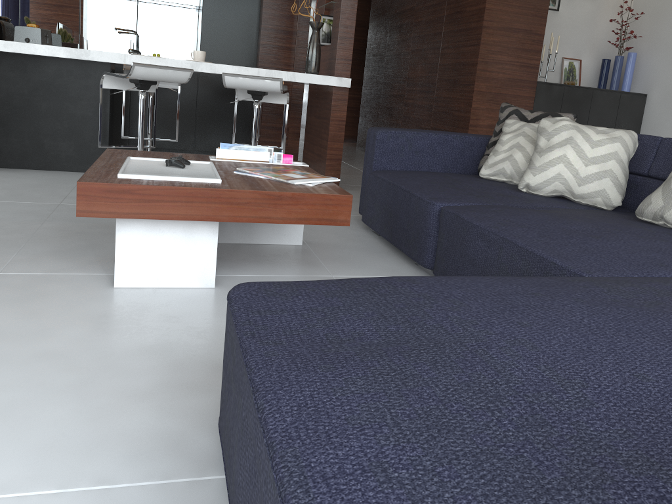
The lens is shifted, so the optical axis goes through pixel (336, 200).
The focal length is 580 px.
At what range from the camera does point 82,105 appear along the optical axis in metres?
3.62

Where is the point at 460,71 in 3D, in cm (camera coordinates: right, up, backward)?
(102, 106, -478)

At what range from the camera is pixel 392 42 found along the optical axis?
20.6ft

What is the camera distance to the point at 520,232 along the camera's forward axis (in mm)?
1712

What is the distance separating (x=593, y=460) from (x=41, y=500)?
2.59ft

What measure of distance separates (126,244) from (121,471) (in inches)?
35.5

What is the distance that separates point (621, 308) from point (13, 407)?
113 cm

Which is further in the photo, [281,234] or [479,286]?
[281,234]

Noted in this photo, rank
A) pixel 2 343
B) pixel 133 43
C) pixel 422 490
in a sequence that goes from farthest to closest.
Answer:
pixel 133 43 > pixel 2 343 > pixel 422 490

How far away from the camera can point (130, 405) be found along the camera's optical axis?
1.15 metres

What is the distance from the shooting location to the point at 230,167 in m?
2.15

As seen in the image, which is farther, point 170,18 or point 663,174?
point 170,18

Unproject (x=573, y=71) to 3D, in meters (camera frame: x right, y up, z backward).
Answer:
(2.14, 1.16, -5.22)

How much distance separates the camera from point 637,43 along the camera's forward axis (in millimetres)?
5203

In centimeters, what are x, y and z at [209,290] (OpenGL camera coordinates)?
(-40, -28, -183)

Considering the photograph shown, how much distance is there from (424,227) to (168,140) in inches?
95.4

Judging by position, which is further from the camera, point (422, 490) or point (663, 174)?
point (663, 174)

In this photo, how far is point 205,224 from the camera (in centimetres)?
181

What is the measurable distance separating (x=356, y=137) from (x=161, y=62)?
191 inches

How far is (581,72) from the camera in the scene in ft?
17.3

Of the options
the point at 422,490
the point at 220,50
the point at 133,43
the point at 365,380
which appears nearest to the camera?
the point at 422,490

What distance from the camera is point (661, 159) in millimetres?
2283

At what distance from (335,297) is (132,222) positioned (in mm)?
961
